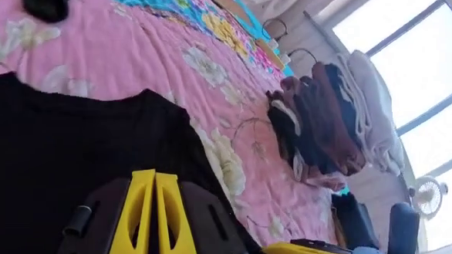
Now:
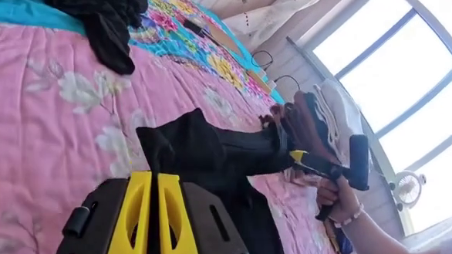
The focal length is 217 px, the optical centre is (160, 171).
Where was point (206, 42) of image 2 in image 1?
[204, 1]
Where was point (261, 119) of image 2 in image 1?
[268, 95]
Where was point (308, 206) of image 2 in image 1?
[321, 212]
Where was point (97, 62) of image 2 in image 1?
[21, 10]
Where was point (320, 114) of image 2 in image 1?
[346, 93]
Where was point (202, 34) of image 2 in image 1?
out of view
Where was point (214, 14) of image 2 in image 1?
out of view
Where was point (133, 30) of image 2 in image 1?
out of view
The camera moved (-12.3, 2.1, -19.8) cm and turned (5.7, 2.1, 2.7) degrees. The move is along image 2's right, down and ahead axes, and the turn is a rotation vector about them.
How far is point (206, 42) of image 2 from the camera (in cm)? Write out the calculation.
Match in image 1: (204, 1)
Lens distortion: too large to triangulate
Depth by eye ~ 110.3 cm
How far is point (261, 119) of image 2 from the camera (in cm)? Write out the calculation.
Match in image 1: (268, 95)
Lens distortion: too large to triangulate
Depth by eye ~ 92.5 cm
